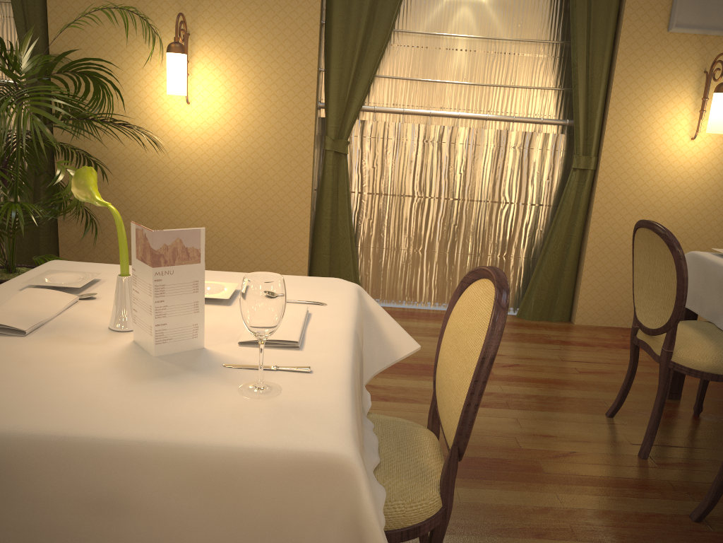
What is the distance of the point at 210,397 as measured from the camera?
3.84 feet

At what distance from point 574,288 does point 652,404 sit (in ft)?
4.36

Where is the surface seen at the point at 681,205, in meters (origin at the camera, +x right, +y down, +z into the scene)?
(2.09, -0.43, 4.09)

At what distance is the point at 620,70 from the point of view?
12.7 feet

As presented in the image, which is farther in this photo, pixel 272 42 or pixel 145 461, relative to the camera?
pixel 272 42

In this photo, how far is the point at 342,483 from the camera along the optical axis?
1031mm

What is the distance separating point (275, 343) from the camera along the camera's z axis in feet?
4.75

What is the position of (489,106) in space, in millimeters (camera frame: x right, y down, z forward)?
(851, -1095, 4158)

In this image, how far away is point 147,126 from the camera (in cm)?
396

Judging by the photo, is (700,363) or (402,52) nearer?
(700,363)

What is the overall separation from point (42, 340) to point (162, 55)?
9.60 ft

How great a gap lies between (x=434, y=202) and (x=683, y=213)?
1.62 meters

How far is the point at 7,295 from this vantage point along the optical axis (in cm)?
167

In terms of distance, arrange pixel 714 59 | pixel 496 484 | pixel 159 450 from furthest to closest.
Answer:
pixel 714 59
pixel 496 484
pixel 159 450

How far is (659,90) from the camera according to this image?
12.8ft

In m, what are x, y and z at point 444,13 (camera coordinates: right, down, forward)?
(0.53, -1.65, 4.02)

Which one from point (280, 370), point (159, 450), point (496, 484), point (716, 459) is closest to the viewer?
point (159, 450)

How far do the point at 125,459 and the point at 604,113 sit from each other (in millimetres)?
3795

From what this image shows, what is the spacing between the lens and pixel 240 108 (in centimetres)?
393

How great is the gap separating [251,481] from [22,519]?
15.3 inches

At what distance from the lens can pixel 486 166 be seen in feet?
13.8

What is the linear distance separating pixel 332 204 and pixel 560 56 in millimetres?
1773

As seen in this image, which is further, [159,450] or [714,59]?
[714,59]
